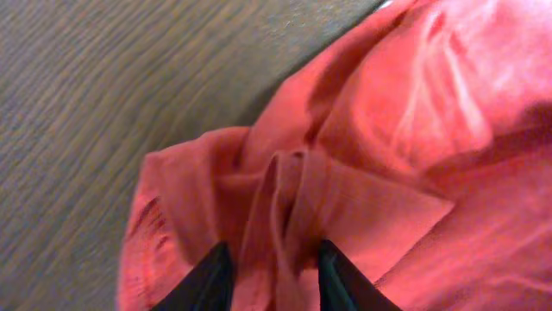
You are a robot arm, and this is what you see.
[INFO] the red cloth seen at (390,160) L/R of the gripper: right
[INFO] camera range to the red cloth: 12.4 centimeters
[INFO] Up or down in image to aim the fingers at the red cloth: up
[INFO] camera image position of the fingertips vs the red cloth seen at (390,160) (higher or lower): lower
